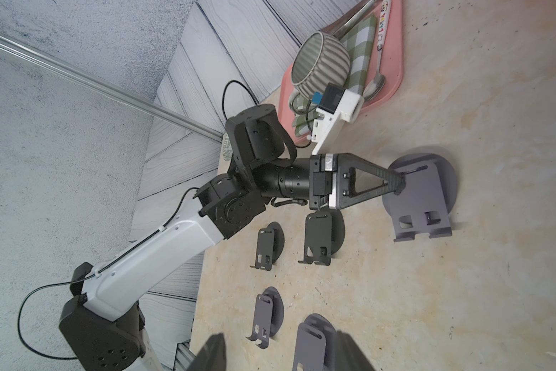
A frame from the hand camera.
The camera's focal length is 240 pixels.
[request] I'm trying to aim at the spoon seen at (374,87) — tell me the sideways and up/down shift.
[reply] Right: 14.6 centimetres and up: 7.0 centimetres.
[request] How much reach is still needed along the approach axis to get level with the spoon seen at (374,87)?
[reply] 35.5 centimetres.
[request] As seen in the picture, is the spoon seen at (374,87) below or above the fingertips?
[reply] Above.
